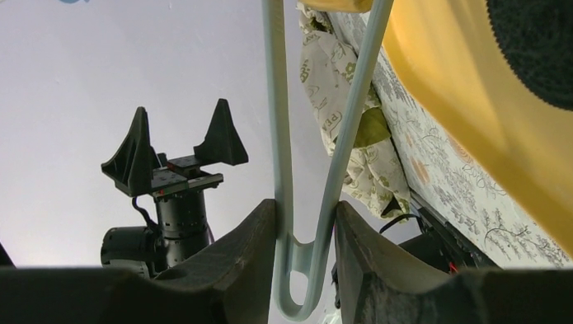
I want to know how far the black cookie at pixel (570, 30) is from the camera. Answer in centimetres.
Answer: 7.0 cm
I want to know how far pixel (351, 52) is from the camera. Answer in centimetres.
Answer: 47.9 cm
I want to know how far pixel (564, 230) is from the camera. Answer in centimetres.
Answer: 11.7 cm
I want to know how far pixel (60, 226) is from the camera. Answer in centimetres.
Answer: 86.6 cm
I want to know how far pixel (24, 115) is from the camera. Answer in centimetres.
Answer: 82.6 cm
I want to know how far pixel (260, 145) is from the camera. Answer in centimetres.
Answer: 78.3 cm
